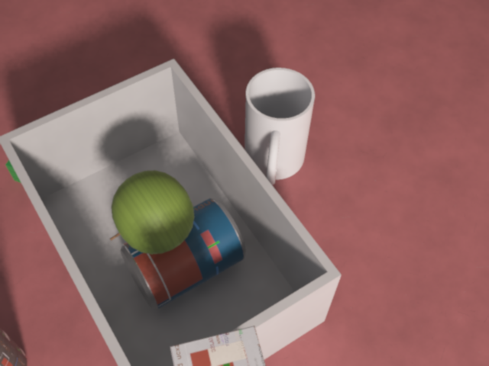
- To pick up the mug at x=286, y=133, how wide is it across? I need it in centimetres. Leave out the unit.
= 6.9
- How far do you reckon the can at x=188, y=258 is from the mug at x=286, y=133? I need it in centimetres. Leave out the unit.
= 17.0
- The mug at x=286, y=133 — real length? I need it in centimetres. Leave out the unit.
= 13.2
